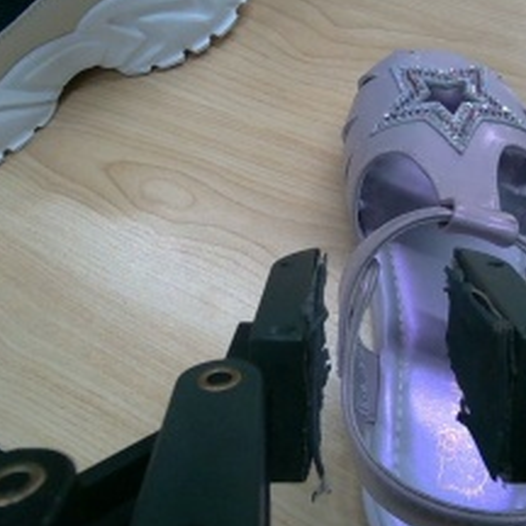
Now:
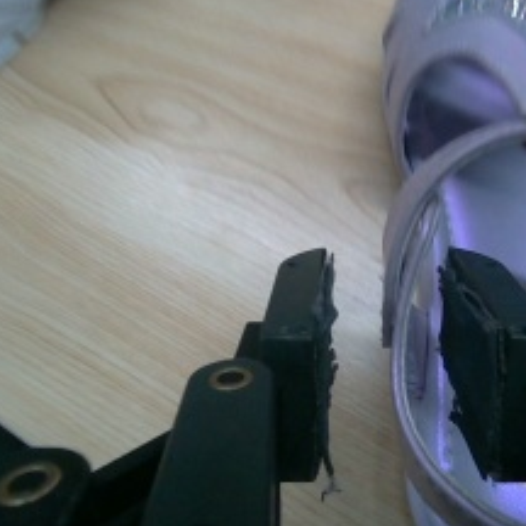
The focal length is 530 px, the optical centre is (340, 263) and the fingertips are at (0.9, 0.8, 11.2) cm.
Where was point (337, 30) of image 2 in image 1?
[307, 125]
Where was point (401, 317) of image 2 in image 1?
[349, 352]
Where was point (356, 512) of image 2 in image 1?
[321, 524]
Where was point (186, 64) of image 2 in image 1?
[180, 151]
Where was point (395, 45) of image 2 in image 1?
[351, 141]
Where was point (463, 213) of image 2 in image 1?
[394, 275]
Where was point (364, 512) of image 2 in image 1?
[328, 524]
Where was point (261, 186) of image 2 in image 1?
[242, 253]
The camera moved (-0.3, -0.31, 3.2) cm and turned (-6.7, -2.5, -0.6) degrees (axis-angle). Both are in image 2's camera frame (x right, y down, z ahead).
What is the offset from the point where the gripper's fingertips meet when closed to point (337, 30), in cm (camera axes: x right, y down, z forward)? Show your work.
Match in image 1: (307, 125)
Lens distortion: small
Without the rotation = (307, 125) rotated by (6.7, 2.5, 0.6) degrees = (331, 56)
Shift in y = 56 - 30 = 26 px
Pixels from centre = 56 - 263 = -207 px
Depth = (focal length * move down - pixels from centre * move ahead) / shift = (530 * (-0.31) - (-207) * 3.2) / 26 = (-164.3 - (-662.4)) / 26 = 498.1 / 26 = 19.2 cm
Right of the camera = (x - centre x) * depth / focal length = (337 - 340) * 19.2 / 530 = -0.1 cm
Down from the camera = (y - centre y) * depth / focal length = (30 - 263) * 19.2 / 530 = -8.4 cm
From the fingertips = (right, down, depth) - fingertips = (-0.1, -8.4, 19.2) - (0.9, 0.8, 11.2) = (-1.0, -9.2, 8.0) cm
Is that point where the fingertips would close? no
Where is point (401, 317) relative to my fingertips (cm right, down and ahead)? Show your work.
Match in image 1: (349, 352)
Lens distortion: small
Without the rotation = (349, 352) rotated by (6.7, 2.5, 0.6) degrees = (371, 290)
Shift in x = 371 - 401 = -30 px
Pixels from centre = 371 - 340 = 31 px
Depth = (focal length * move right - pixels from centre * move ahead) / shift = (530 * (-0.3) - 31 * 3.2) / (-30) = (-159 - 99.2) / (-30) = -258.2 / (-30) = 8.6 cm
Right of the camera = (x - centre x) * depth / focal length = (401 - 340) * 8.6 / 530 = 1.0 cm
Down from the camera = (y - centre y) * depth / focal length = (317 - 263) * 8.6 / 530 = 0.9 cm
From the fingertips = (right, down, depth) - fingertips = (1.0, 0.9, 8.6) - (0.9, 0.8, 11.2) = (0.1, 0.1, -2.6) cm
Is that point where the fingertips would close? maybe
